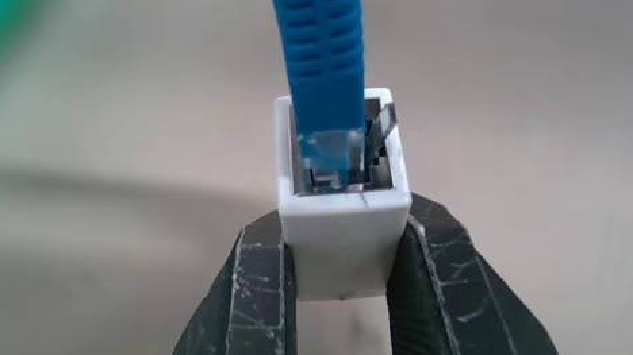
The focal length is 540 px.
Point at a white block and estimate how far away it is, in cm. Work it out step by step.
Location: (344, 236)
Edges: (277, 199), (410, 194)
Size in the image = sqrt((410 - 277)^2 + (199 - 194)^2) = 133 px
Real size: about 1.9 cm
Distance from the camera = focal length * real size / size in the image = 540 * 1.9 / 133 = 7.7 cm
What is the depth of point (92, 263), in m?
0.115
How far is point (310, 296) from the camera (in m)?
0.091
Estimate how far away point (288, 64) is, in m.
0.067
